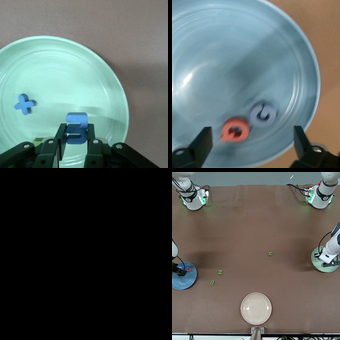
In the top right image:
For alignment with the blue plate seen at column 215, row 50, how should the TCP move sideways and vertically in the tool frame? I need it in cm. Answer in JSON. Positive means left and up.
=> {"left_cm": 3.9, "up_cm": 8.5}
